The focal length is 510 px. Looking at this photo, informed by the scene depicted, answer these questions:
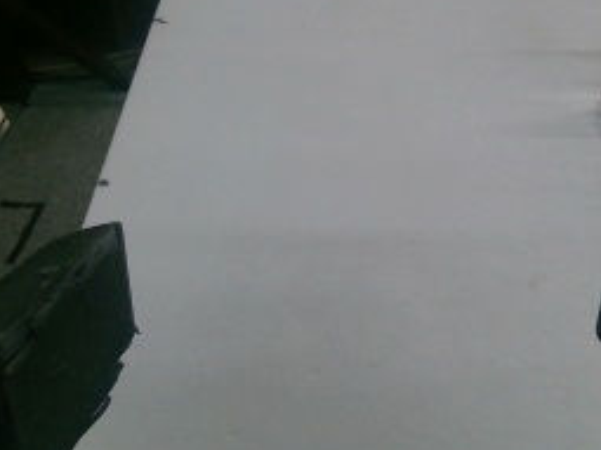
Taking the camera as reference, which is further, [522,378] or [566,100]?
[566,100]

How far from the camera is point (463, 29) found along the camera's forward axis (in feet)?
0.902

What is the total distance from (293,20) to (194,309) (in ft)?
0.608

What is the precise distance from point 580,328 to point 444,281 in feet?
0.144

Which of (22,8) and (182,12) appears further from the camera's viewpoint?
(22,8)

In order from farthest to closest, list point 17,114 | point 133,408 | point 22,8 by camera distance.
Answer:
1. point 17,114
2. point 22,8
3. point 133,408

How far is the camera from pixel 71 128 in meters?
1.244

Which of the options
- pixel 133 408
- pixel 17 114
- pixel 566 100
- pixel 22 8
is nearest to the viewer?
pixel 133 408

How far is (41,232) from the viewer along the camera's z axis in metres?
1.036

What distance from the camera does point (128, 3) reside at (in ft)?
4.193

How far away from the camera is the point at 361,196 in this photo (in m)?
0.195

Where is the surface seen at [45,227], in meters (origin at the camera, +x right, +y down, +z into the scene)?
(-0.514, 0.005, 1.043)

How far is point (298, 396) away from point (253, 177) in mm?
90

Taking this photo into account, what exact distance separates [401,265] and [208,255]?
2.61 inches

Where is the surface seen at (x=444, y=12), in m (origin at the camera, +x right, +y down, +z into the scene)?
(0.081, -0.119, 0.287)

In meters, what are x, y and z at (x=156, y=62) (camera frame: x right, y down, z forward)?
(-0.071, -0.080, 0.256)

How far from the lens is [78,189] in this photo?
3.654ft

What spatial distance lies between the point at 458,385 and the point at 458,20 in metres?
0.214

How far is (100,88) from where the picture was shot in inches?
52.96

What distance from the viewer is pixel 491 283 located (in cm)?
16.9

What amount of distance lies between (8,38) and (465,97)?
1307mm

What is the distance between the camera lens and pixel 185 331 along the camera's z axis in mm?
158

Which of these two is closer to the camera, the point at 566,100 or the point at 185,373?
the point at 185,373
